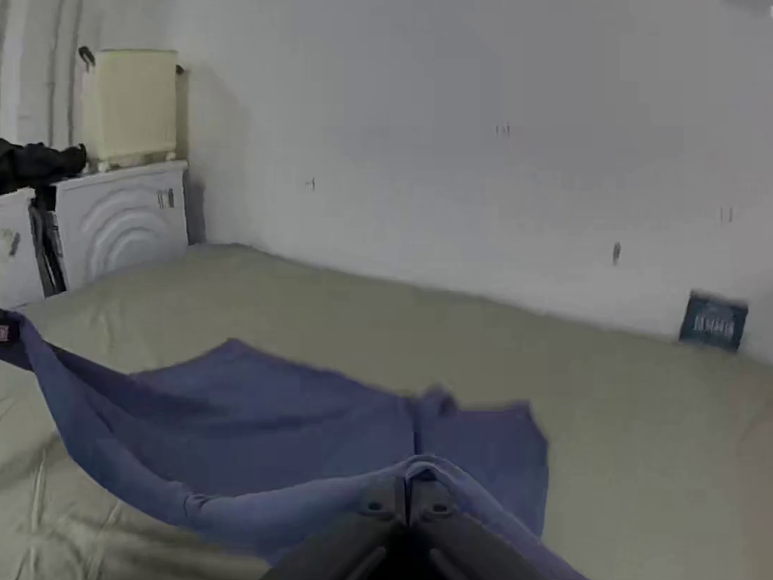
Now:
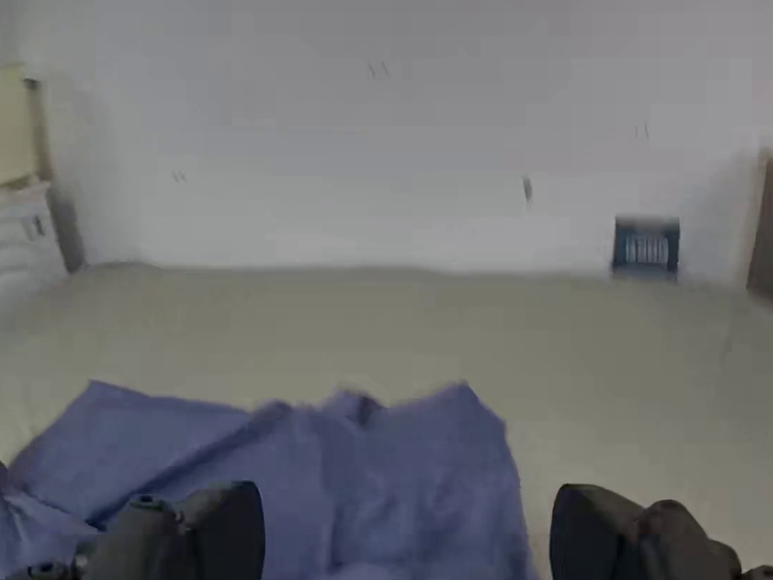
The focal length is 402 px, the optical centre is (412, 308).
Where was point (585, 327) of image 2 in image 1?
[638, 382]
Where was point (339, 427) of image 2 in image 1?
[428, 413]
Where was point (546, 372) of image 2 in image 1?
[594, 412]
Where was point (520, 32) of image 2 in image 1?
[629, 107]
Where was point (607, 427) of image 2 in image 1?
[630, 465]
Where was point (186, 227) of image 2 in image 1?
[307, 226]
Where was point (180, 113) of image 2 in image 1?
[318, 126]
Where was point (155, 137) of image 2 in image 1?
[291, 142]
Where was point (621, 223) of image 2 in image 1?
[695, 296]
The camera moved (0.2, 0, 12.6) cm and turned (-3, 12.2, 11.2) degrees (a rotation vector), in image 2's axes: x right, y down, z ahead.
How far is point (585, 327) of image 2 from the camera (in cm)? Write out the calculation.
In image 1: (638, 382)
Lens distortion: too large to triangulate
Depth ≈ 63.6 cm
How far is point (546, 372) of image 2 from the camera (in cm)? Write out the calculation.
In image 1: (594, 412)
Lens distortion: too large to triangulate
Depth ≈ 52.8 cm
